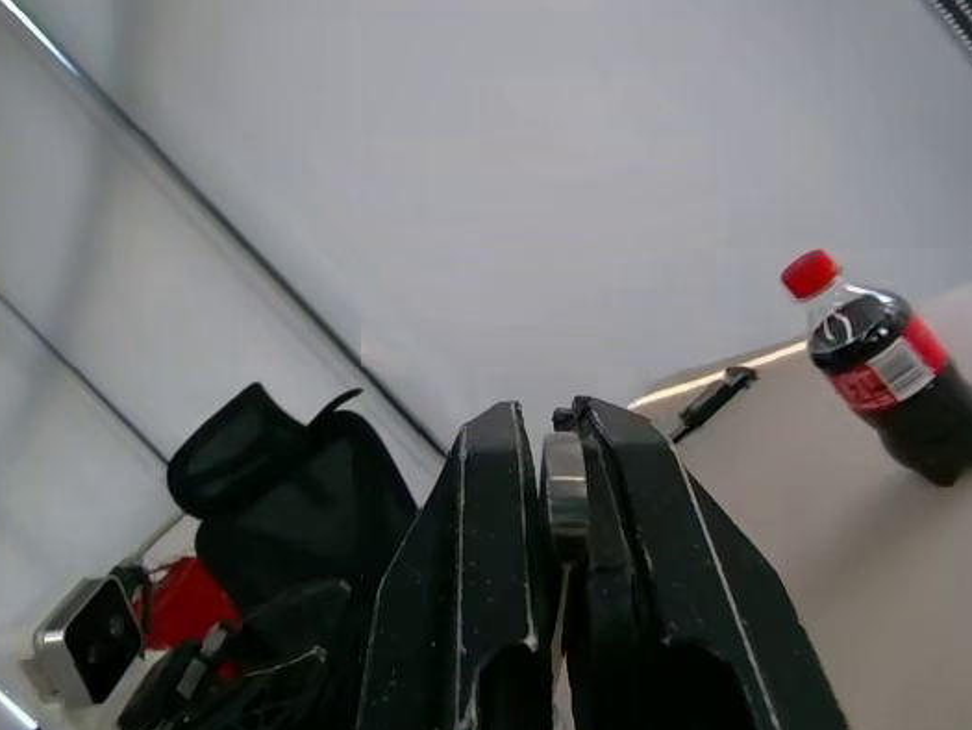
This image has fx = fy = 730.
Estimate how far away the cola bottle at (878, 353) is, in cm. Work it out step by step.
True span: about 14.7 cm
Opposite edges: (802, 257), (969, 467)
Apparent span = sqrt((969 - 802)^2 + (467 - 257)^2) = 268 px
Depth = focal length * true span / apparent span = 730 * 14.7 / 268 = 40.0 cm
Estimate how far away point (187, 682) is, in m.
0.305
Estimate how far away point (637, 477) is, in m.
0.074
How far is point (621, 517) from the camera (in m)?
0.071
